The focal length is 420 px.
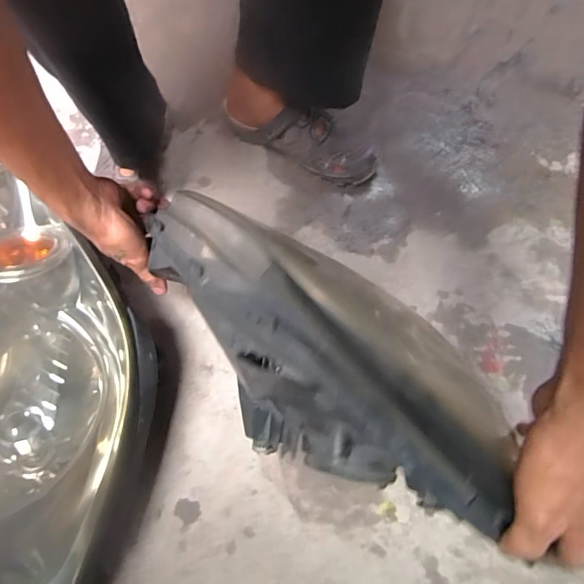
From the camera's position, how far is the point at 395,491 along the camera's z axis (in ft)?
1.620

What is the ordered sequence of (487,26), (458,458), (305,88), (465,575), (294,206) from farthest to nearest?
(487,26), (294,206), (305,88), (465,575), (458,458)

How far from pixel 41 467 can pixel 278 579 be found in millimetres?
288

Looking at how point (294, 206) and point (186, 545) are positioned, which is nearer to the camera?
point (186, 545)

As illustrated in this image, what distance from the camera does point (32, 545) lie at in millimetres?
397

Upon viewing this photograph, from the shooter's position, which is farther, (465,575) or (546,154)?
(546,154)

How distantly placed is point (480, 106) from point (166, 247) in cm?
56.6

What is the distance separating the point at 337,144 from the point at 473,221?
22.6 centimetres

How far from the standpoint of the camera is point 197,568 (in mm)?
477

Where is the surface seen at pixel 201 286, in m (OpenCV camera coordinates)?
(-0.076, -0.005, 0.356)

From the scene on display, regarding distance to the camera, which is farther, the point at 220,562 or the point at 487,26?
the point at 487,26

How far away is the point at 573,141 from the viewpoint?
2.154 ft

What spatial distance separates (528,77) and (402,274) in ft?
1.402

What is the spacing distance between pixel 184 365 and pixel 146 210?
209mm

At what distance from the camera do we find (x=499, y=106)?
68.0 centimetres

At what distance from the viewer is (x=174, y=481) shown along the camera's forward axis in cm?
50.6

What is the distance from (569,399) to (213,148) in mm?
597

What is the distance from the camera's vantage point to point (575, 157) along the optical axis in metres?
0.649

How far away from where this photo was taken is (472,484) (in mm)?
299

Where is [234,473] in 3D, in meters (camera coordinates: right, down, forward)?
(-0.069, 0.218, 0.508)

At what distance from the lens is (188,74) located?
1.327m

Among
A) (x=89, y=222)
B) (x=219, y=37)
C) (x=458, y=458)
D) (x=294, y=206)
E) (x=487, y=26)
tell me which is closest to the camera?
(x=458, y=458)

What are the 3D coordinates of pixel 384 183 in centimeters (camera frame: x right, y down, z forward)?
(14.1, -16.6, 64.3)
